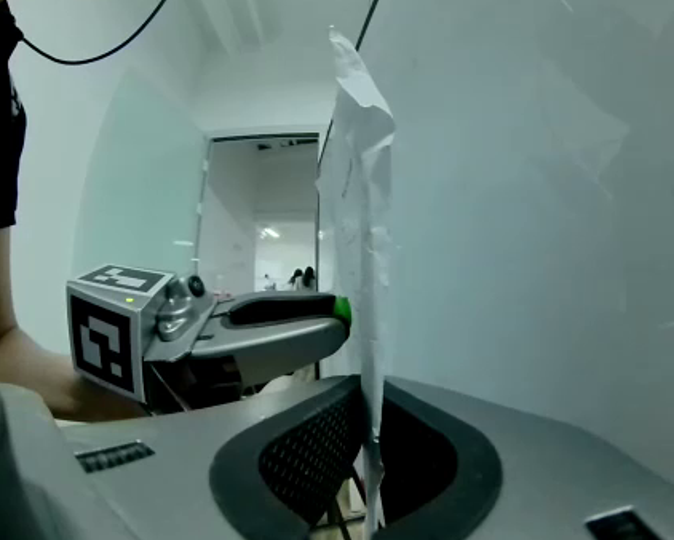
Compared with the spot at pixel <297, 297>, is the spot at pixel <264, 208> farther from the camera?
yes
Compute the norm of the vector from the spot at pixel <507, 323> to the spot at pixel <457, 168>.
11.4 cm
Checking: how far is the spot at pixel <160, 168> from my camera right now?
124.7 cm
What distance is there between the spot at pixel <297, 297> and the spot at pixel <264, 208>?
334.2 cm
Estimate the distance between the camera and the spot at pixel <507, 323>.
11.8 cm
How far back from the lens is the spot at pixel <457, 168>?
15.4 cm
Q: distance between the spot at pixel <160, 168> and the spot at pixel <297, 227>?
208.1 cm
If you measured from the camera, would the spot at pixel <184, 280> or the spot at pixel <297, 227> be closer?
the spot at pixel <184, 280>
